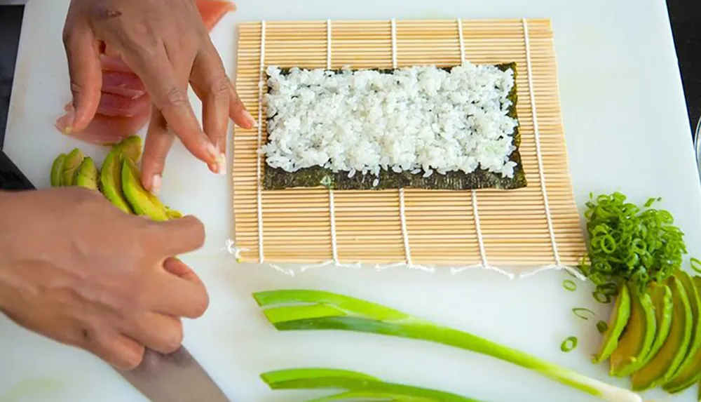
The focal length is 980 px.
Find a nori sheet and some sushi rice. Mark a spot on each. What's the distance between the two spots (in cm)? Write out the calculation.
Nori sheet: pixel (406, 177), depth: about 70.9 cm
Sushi rice: pixel (390, 120), depth: about 71.6 cm
Offset in the image plane: about 4.4 cm
Depth offset = 71.6 - 70.9 = 0.7 cm
Distance = sqrt(offset in the image plane^2 + depth offset^2) = sqrt(4.4^2 + 0.7^2) = 4.5 cm
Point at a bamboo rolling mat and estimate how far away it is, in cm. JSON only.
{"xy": [409, 212], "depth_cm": 71.0}
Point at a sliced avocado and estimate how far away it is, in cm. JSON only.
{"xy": [670, 345], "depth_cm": 66.1}
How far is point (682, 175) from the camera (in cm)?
72.2
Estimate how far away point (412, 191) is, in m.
0.71
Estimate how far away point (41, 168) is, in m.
0.74
